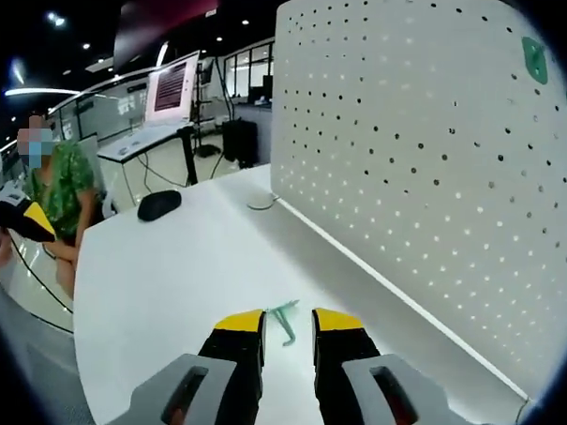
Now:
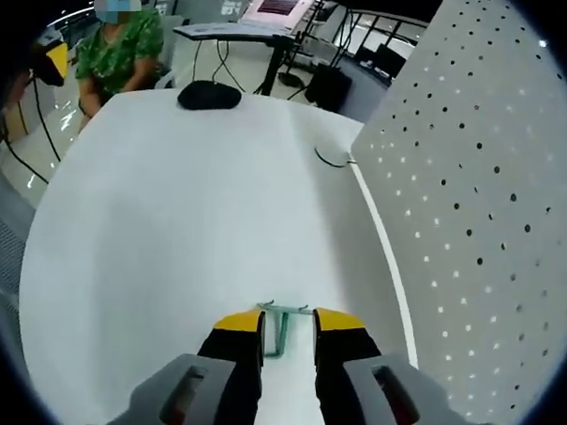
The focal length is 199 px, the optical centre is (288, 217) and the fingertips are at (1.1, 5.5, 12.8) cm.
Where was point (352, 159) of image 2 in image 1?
[276, 196]
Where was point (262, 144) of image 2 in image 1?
[213, 221]
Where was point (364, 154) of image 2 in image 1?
[281, 187]
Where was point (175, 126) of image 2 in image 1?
[146, 239]
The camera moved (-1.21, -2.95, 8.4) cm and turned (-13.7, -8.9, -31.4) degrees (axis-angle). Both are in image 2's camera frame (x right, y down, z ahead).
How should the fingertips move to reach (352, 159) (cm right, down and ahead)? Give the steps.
Match in image 1: (276, 196)
Lens distortion: too large to triangulate
Estimated depth ≈ 27.6 cm
Right of the camera ≈ 9.5 cm
Down from the camera ≈ -8.6 cm
Offset = (right, down, depth) - fingertips = (9.5, -8.6, 27.6) - (1.1, 5.5, 12.8) = (8.4, -14.1, 14.8) cm
Is that point where the fingertips would close? no
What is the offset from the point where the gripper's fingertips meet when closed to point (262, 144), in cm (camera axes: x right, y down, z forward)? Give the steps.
Match in image 1: (213, 221)
Lens distortion: small
With the camera's turn undone = (213, 221) rotated by (13.7, 8.9, 31.4) degrees = (264, 144)
Disparity in x = 264 - 262 = 2 px, too small to triangulate
Estimated depth ≈ 23.4 cm
Right of the camera ≈ -3.3 cm
Down from the camera ≈ -9.1 cm
Offset = (right, down, depth) - fingertips = (-3.3, -9.1, 23.4) - (1.1, 5.5, 12.8) = (-4.4, -14.6, 10.6) cm
Is that point where the fingertips would close? no
